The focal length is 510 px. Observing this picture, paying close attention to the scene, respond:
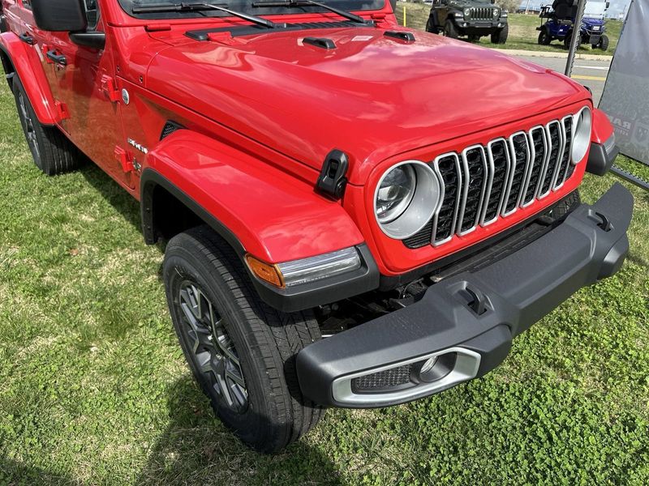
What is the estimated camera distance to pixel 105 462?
7.28ft

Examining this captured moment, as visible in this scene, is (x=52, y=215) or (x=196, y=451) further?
(x=52, y=215)

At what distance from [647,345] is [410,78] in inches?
83.9

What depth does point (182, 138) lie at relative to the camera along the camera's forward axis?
7.14ft

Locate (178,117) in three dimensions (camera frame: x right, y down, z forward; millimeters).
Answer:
(-652, -562, 2291)

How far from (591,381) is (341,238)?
6.05 ft

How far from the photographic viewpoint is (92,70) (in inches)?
114

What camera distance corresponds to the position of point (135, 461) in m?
2.23

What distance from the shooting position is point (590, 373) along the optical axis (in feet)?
8.91

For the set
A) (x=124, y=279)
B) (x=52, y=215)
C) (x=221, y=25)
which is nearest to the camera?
(x=221, y=25)

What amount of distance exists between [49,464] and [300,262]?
1.56 m

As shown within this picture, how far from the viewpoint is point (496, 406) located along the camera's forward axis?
2.49m

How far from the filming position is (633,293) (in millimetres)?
3328

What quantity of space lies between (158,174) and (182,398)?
1134 millimetres

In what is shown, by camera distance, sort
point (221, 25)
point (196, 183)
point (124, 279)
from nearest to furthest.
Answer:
1. point (196, 183)
2. point (221, 25)
3. point (124, 279)

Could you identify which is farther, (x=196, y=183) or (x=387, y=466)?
(x=387, y=466)

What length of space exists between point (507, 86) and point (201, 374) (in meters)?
1.86

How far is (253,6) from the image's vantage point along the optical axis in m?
2.88

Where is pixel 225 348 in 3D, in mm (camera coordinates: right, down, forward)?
(-404, 434, 2107)

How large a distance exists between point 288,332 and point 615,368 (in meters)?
1.95

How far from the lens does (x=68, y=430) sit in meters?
2.35

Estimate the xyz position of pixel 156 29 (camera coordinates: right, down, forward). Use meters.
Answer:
(-0.85, -1.07, 2.58)

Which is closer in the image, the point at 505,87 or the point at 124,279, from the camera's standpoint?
the point at 505,87
